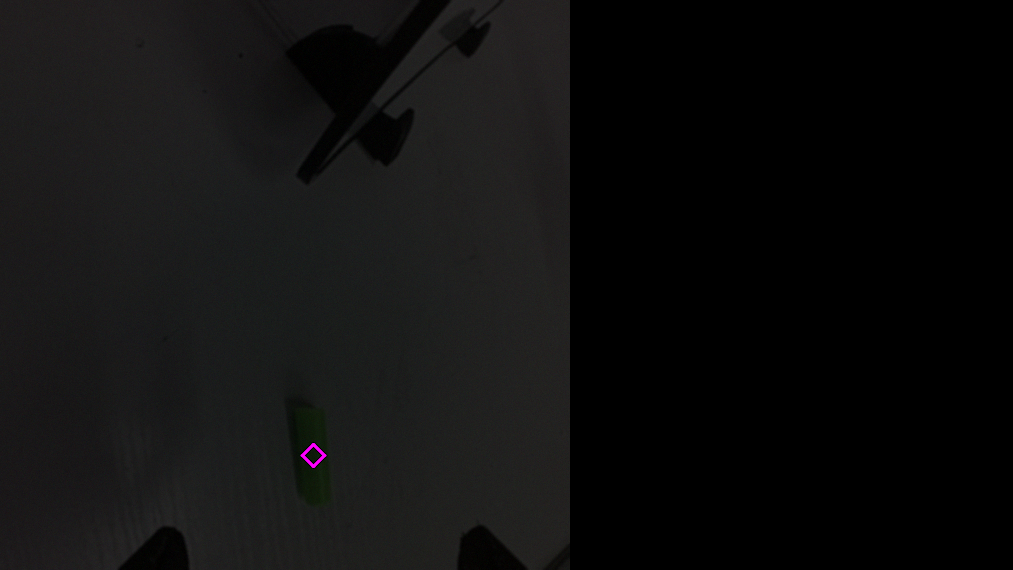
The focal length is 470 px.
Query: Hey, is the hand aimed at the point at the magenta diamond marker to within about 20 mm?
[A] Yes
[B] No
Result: [B]
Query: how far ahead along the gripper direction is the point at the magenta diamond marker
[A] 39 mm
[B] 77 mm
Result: [B]
